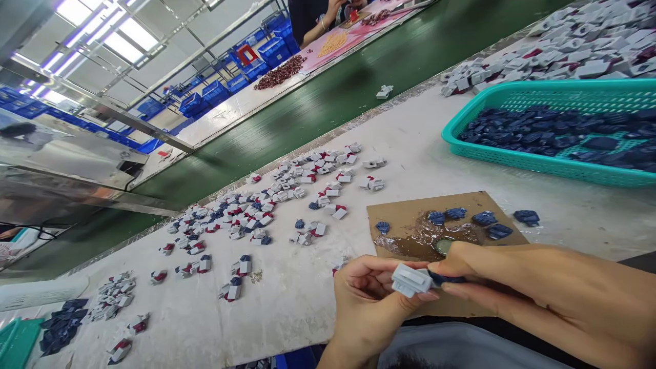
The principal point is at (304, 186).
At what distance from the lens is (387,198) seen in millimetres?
271

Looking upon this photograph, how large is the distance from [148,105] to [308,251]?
775.4 centimetres

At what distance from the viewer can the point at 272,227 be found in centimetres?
34.0

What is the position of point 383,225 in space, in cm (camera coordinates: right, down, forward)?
(11.7, 7.7, 24.1)

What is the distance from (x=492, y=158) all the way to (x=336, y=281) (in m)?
0.297

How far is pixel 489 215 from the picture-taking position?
201 mm

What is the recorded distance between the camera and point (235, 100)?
89.1 centimetres

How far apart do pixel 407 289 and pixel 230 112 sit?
39.63 inches

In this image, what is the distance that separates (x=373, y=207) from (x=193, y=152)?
2.779ft

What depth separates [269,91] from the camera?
73.1 cm

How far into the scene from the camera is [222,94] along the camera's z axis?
2836 millimetres

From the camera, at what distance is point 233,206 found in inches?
15.10

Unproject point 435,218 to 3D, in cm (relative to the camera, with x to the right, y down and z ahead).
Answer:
(17.7, 5.7, 22.0)

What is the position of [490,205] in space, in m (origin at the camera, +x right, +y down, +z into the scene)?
(0.242, 0.032, 0.211)

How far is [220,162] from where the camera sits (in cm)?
70.9

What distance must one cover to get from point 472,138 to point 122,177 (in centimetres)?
142.9

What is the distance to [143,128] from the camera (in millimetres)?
625

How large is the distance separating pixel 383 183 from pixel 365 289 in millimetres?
195
